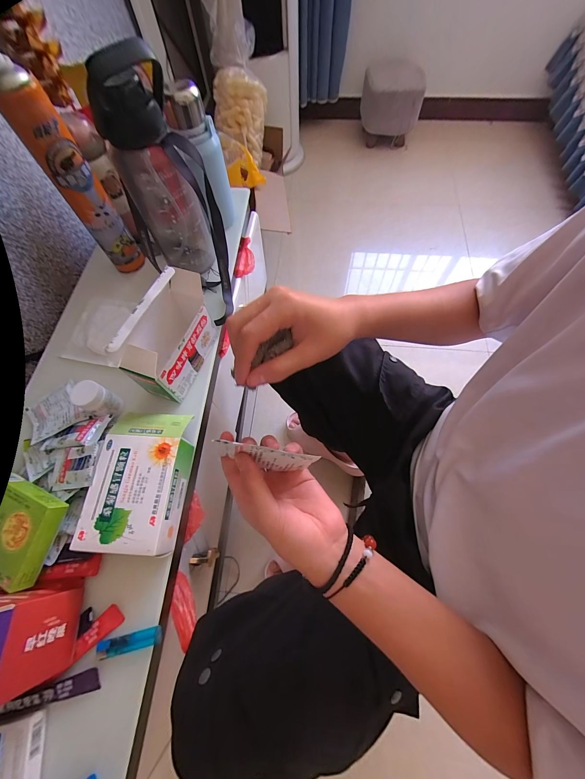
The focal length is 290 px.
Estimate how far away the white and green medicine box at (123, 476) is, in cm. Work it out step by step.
Edge pixels: (150, 414), (120, 554)
Actual size ≈ 20.8 cm
Size in pixels = √((150 - 120)² + (554 - 414)²) = 143 px
Distance from the camera = focal length · actual size / size in pixels = 290 · 20.8 / 143 = 42.2 cm
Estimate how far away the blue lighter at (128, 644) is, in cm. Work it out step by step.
Edge pixels: (96, 652), (161, 634)
Actual size ≈ 8.7 cm
Size in pixels = √((161 - 96)² + (652 - 634)²) = 67 px
Distance from the camera = focal length · actual size / size in pixels = 290 · 8.7 / 67 = 37.7 cm
